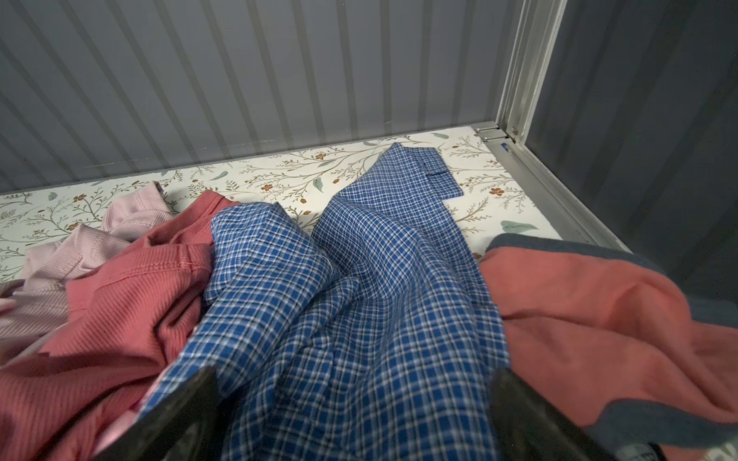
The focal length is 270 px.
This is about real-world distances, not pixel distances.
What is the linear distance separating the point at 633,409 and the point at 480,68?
0.422 m

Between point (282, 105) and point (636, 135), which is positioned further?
point (282, 105)

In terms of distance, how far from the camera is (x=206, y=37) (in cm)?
35.1

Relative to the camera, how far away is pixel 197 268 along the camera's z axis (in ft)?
0.570

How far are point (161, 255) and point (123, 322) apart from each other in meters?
0.039

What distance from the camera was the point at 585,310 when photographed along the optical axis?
0.177 meters

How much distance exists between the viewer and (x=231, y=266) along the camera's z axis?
178 mm

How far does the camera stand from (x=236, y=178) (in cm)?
38.5

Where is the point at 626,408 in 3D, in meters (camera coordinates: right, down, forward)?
(0.109, 0.071, 0.124)

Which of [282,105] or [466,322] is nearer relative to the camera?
[466,322]

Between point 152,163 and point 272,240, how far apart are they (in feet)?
1.476

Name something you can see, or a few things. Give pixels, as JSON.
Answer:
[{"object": "checked shirt", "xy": [360, 282]}]

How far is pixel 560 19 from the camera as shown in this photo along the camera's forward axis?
351 mm

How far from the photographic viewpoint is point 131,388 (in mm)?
119

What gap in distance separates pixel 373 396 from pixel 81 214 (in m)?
0.477

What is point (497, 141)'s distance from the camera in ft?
1.383

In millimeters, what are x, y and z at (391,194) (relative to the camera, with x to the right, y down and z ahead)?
(24, -38, 311)

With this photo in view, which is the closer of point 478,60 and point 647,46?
point 647,46
